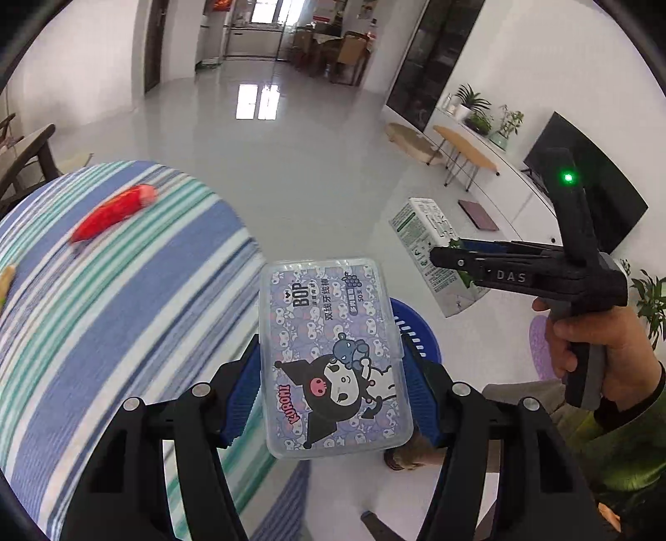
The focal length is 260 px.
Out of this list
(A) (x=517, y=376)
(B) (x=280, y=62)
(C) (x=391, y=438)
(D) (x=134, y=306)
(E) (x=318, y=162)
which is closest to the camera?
(C) (x=391, y=438)

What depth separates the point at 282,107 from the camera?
1.758 m

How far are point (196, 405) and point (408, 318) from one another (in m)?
0.486

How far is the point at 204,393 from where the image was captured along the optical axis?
0.221 ft

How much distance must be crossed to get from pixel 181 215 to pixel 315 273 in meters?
0.201

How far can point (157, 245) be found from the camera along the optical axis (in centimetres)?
20.2

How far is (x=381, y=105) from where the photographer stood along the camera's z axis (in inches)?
102.68

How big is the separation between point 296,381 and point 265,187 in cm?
107.1

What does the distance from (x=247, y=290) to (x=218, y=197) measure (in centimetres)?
13.3

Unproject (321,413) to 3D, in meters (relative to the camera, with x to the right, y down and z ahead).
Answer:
(-0.005, 0.051, 0.087)

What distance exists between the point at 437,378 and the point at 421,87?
2664 mm

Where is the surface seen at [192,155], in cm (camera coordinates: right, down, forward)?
(-74.2, -65.5, 108.1)

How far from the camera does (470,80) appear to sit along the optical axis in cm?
140.3

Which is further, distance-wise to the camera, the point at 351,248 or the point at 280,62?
the point at 280,62

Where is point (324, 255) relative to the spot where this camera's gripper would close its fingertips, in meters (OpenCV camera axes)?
(-0.028, -0.117, 0.749)

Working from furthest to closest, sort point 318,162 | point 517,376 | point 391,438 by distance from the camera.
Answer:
point 318,162, point 517,376, point 391,438

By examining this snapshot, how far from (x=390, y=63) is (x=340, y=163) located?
2989 millimetres

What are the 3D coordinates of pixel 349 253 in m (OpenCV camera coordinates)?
(0.057, -0.092, 0.915)

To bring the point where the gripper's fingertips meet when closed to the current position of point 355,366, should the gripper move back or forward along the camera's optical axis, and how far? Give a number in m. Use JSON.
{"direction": "back", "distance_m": 0.034}

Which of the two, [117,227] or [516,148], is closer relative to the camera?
[117,227]

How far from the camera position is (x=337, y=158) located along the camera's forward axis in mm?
1348

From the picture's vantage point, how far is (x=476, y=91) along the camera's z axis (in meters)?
1.412

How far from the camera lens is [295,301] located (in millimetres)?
110

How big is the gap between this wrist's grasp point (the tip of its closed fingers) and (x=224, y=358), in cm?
8.7

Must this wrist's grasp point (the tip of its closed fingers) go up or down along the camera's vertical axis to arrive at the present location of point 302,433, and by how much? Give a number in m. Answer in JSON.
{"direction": "down", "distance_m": 0.023}

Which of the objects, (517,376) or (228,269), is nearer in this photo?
(228,269)

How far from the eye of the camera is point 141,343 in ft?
0.488
